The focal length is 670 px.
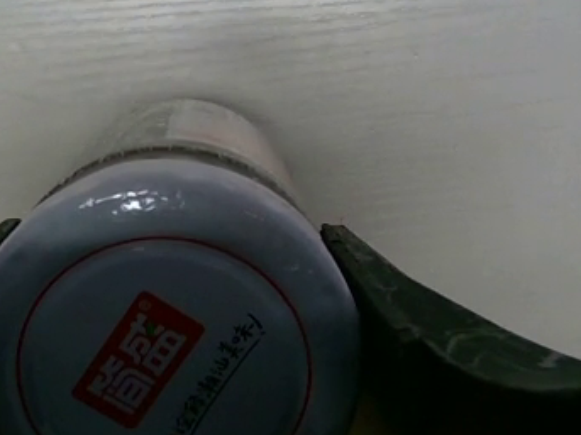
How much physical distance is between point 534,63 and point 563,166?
3.3cm

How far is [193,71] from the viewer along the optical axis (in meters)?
0.192

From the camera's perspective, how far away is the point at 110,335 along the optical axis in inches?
3.74

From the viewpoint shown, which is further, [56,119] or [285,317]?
[56,119]

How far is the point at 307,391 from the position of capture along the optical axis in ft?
0.331

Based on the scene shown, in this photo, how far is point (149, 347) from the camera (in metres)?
0.096

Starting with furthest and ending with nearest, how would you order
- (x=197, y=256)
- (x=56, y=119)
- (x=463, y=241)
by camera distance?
(x=463, y=241) → (x=56, y=119) → (x=197, y=256)

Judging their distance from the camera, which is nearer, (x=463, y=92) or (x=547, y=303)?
(x=463, y=92)

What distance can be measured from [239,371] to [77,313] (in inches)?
0.99

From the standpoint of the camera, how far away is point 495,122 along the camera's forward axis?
0.205 m

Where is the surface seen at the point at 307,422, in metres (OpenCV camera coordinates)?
(0.002, 0.030, 0.103)

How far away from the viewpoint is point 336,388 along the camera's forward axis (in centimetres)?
10.2

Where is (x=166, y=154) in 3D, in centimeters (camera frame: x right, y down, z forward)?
(-1.9, -1.0, 10.0)

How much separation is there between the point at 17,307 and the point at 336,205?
0.128 m

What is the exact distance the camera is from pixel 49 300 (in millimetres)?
92

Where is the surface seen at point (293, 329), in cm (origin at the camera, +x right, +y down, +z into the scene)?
(0.0, 1.6, 9.8)

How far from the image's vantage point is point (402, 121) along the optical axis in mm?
202

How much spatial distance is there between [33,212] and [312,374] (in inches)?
1.86

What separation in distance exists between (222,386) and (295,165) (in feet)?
0.368

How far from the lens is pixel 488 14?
0.639ft

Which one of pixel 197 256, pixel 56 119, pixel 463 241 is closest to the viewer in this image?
pixel 197 256
